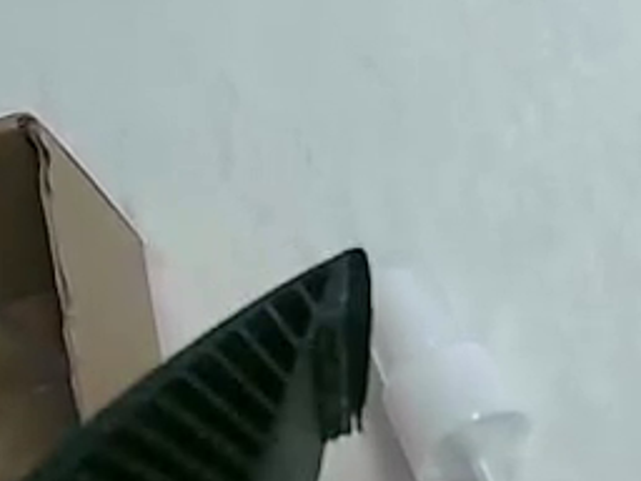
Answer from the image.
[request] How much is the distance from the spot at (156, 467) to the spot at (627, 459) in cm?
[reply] 13.9
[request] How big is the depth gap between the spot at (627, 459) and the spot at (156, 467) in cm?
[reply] 11.5
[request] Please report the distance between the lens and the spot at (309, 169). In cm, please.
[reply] 27.6
